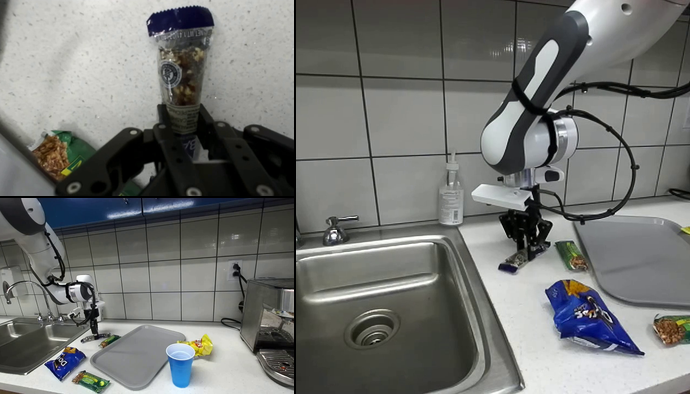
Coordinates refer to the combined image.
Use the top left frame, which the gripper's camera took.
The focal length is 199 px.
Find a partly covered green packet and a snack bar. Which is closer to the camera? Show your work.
Partly covered green packet: pixel (62, 156), depth ≈ 17.4 cm
Snack bar: pixel (182, 76), depth ≈ 13.6 cm
Comparison: 13.6 < 17.4
Closer to the camera: snack bar
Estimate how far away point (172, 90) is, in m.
0.142
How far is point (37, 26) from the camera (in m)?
0.157
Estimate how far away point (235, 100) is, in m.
0.166
